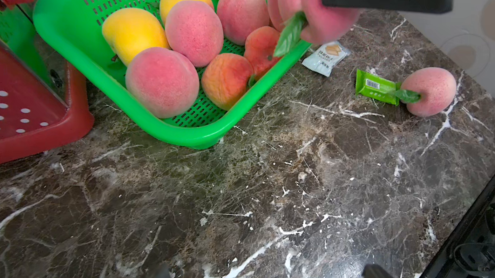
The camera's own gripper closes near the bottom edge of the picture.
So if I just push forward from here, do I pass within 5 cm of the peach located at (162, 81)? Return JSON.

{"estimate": false}

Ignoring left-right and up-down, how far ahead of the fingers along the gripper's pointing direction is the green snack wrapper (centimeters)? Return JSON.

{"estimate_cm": 32.8}

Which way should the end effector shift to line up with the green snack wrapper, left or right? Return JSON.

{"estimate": "right"}

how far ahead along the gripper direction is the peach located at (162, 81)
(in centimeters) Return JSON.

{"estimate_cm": 18.4}

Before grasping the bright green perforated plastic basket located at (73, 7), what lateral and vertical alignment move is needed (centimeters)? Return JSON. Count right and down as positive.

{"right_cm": -23.0, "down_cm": -11.9}

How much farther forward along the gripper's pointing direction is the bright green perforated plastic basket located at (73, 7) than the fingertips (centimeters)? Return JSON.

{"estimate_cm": 24.1}

